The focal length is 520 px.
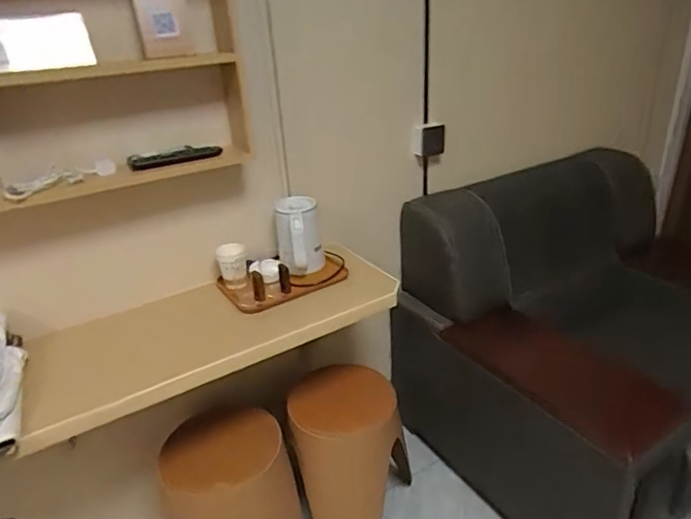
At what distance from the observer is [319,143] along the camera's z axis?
1793 millimetres

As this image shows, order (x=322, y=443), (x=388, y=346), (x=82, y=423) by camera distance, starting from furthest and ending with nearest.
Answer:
1. (x=388, y=346)
2. (x=322, y=443)
3. (x=82, y=423)

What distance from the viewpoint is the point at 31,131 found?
1.038m

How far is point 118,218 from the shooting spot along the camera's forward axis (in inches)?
49.02

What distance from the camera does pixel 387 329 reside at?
5.422ft

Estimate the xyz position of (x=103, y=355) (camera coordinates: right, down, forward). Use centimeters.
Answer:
(-56.3, 22.3, 120.7)

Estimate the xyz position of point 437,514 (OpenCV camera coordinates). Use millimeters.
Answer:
(269, 746, 1519)

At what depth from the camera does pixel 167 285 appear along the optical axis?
1264 millimetres

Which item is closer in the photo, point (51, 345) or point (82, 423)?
point (82, 423)

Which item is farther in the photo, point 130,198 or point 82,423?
point 130,198

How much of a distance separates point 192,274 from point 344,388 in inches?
19.49

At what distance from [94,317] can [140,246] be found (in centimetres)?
19.5

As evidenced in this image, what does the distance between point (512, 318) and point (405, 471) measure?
0.593 meters

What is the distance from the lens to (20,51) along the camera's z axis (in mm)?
1060

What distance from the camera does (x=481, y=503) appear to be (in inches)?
60.43

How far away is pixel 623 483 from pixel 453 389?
1.604 feet

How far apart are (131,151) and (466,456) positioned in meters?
1.238

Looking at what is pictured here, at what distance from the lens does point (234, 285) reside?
1275mm

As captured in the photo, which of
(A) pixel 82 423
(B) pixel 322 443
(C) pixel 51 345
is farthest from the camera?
(B) pixel 322 443

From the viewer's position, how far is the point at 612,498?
115.1cm

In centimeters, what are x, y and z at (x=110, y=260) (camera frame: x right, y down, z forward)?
(-56.1, 0.3, 123.9)

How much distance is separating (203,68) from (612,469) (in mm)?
1241

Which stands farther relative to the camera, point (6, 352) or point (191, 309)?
point (191, 309)
